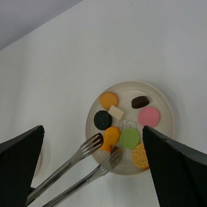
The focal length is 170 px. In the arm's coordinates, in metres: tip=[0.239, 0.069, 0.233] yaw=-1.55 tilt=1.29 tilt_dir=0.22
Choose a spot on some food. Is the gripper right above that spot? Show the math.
Food: pixel (130, 138)
Spot straight below the gripper: (157, 149)
Gap right in the picture ≈ -0.049 m
Gap up in the picture ≈ 0.024 m
Picture right, in the arm's axes = (cos(yaw), sin(yaw)) = (cos(-1.55), sin(-1.55)) = (0.021, -1.000)
Picture up, in the arm's axes = (-sin(yaw), cos(yaw)) = (1.000, 0.021)
Move = gap right * picture right + gap up * picture up = -0.049 * (0.021, -1.000) + 0.024 * (1.000, 0.021) = (0.023, 0.050) m
Goal = tip + move = (0.239, 0.069) + (0.023, 0.050) = (0.262, 0.119) m
Length of the move = sqrt(0.023^2 + 0.050^2) = 0.055 m
Lined up (within 0.02 m)? 0.055 >= 0.02, so no
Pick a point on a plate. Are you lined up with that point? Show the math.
Plate: pixel (165, 100)
Spot straight below the gripper: (157, 149)
Gap right in the picture ≈ 0.031 m
Gap up in the picture ≈ 0.087 m
Picture right, in the arm's axes = (cos(yaw), sin(yaw)) = (cos(-1.55), sin(-1.55)) = (0.021, -1.000)
Picture up, in the arm's axes = (-sin(yaw), cos(yaw)) = (1.000, 0.021)
Move = gap right * picture right + gap up * picture up = 0.031 * (0.021, -1.000) + 0.087 * (1.000, 0.021) = (0.088, -0.029) m
Goal = tip + move = (0.239, 0.069) + (0.088, -0.029) = (0.327, 0.040) m
Length of the move = sqrt(0.088^2 + (-0.029)^2) = 0.093 m
Lined up (within 0.02 m)? 0.093 >= 0.02, so no
